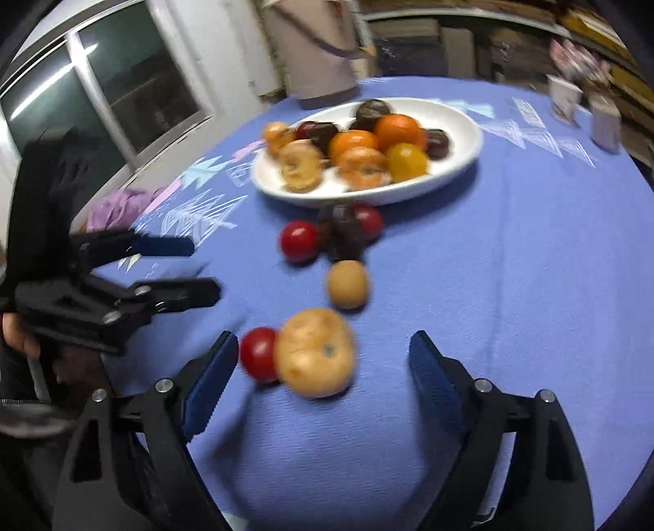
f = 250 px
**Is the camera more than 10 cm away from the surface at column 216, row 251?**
Yes.

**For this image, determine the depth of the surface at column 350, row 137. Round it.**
21 cm.

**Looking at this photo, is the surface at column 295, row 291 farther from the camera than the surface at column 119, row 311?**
Yes.

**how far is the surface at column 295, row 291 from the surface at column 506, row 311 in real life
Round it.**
Roughly 14 cm in a straight line.

